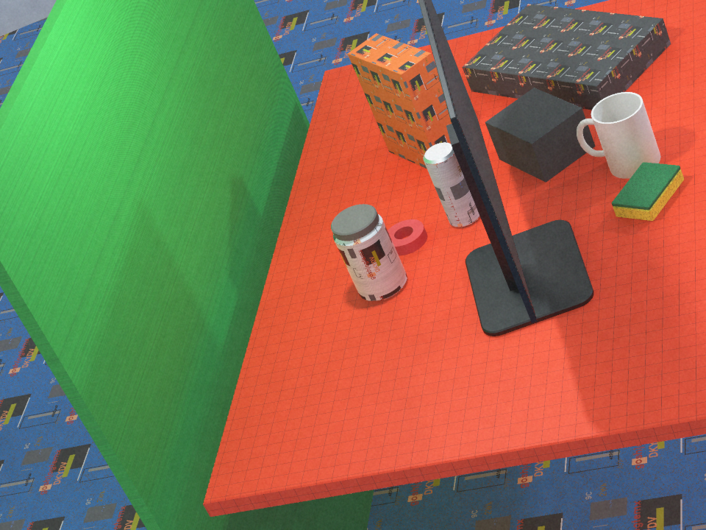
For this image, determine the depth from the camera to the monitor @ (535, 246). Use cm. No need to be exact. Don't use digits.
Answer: two hundred seventy-seven centimetres
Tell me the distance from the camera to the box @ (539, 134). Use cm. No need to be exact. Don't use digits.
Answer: two hundred eighty-eight centimetres
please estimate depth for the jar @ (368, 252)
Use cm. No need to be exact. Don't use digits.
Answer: two hundred seventy-six centimetres
